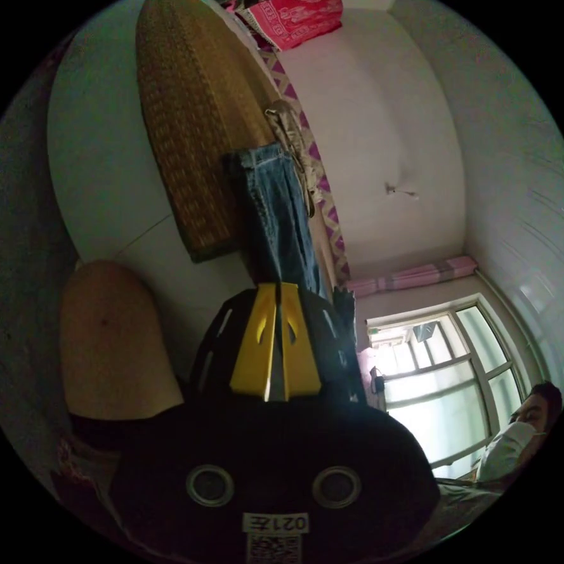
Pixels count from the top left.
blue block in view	no
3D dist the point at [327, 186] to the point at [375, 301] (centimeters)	171
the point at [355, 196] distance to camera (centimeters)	210
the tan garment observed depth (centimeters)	39
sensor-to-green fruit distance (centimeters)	not in frame
